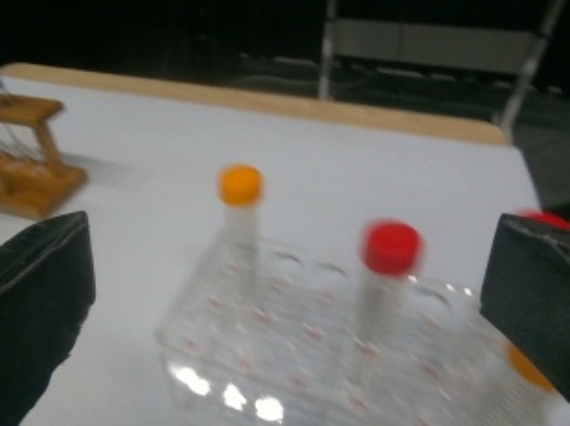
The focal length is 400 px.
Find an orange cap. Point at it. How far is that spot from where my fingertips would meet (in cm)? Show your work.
Where the fingertips would meet: at (277, 228), depth: about 11.2 cm
Orange cap: at (239, 179), depth: about 18.6 cm
Forward = object depth - fingertip depth = 18.6 - 11.2 = 7.4 cm
Right of the fingertips: about -1.2 cm
Down from the fingertips: about -1.9 cm
Total distance = sqrt(forward^2 + right^2 + down^2) = sqrt(7.4^2 + (-1.2)^2 + (-1.9)^2) = 7.7 cm
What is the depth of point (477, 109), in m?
1.790
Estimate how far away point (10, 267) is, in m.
0.063
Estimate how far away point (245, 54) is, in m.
2.323
